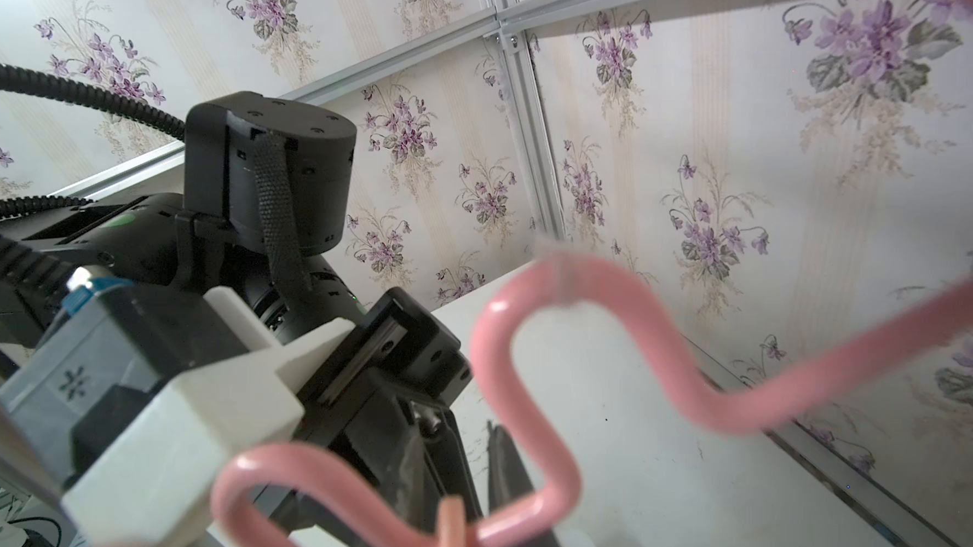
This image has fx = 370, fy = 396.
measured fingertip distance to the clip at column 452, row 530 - 25 mm
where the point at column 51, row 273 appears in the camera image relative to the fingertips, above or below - above
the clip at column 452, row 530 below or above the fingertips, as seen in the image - below
